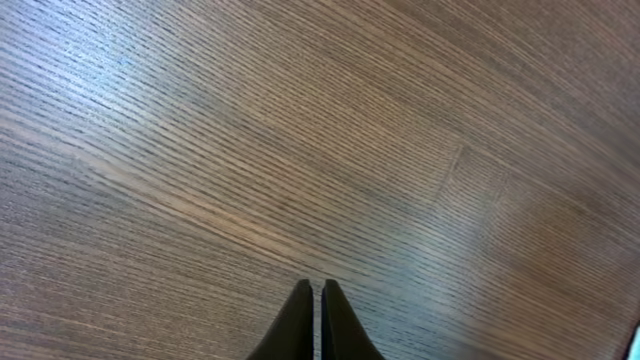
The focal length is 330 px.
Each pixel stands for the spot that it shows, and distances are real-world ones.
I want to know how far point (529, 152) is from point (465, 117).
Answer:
They're about 5.1 cm apart.
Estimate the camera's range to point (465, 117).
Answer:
Maybe 18.2 cm.
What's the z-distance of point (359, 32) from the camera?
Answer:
Depth: 16.2 cm.
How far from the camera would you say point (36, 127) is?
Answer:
Roughly 12.9 cm.
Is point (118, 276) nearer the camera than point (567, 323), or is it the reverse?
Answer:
Pretty sure it's point (118, 276).
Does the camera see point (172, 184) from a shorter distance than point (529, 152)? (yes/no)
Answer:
yes
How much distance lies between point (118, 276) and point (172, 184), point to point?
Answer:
Around 4.6 cm, point to point.
